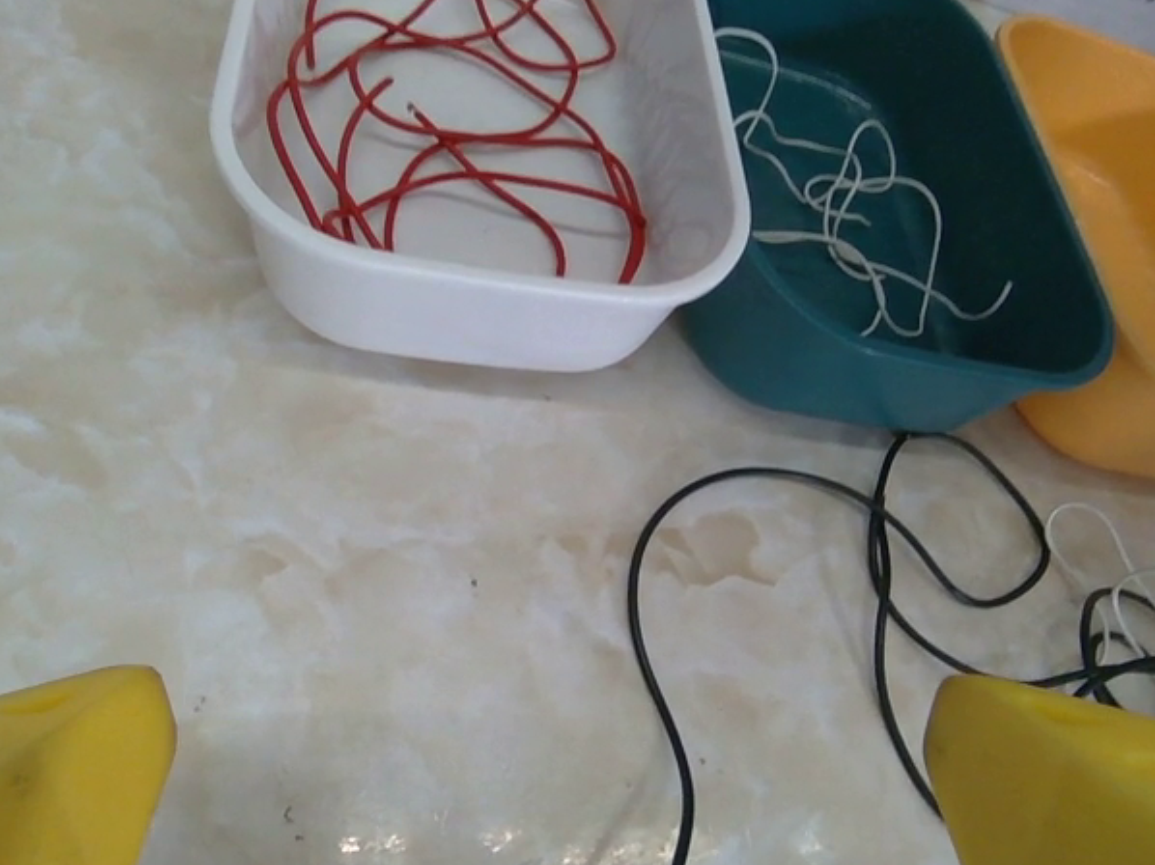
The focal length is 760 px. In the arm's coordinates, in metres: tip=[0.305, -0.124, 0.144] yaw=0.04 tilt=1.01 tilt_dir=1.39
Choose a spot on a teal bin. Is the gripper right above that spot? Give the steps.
Teal bin: at (872, 41)
Where the gripper would land: (384, 791)
Gap right in the picture ≈ 0.202 m
Gap up in the picture ≈ 0.356 m
Picture right, in the arm's axes = (cos(yaw), sin(yaw)) = (cos(0.04), sin(0.04)) = (0.999, 0.040)
Picture up, in the arm's axes = (-sin(yaw), cos(yaw)) = (-0.040, 0.999)
Move = gap right * picture right + gap up * picture up = 0.202 * (0.999, 0.040) + 0.356 * (-0.040, 0.999) = (0.188, 0.364) m
Target = tip + move = (0.305, -0.124) + (0.188, 0.364) = (0.493, 0.240) m
Length of the move = sqrt(0.188^2 + 0.364^2) = 0.410 m
Lined up (within 0.02 m)? 0.410 >= 0.02, so no
